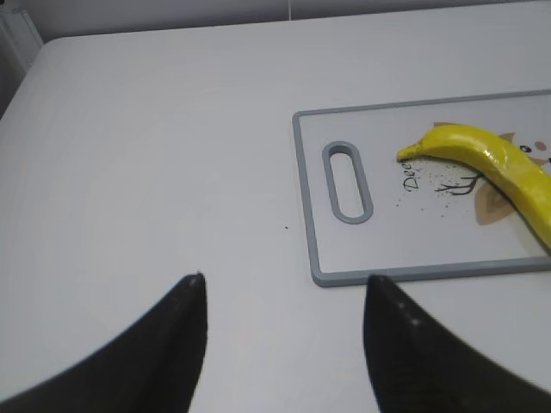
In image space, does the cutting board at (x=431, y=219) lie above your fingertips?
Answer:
yes
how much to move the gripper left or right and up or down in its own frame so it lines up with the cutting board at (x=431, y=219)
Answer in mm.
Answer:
right 141 millimetres, down 90 millimetres
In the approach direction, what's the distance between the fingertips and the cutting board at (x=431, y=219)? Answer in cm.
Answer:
approximately 26.5 centimetres
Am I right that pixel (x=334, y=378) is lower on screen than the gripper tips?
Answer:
yes
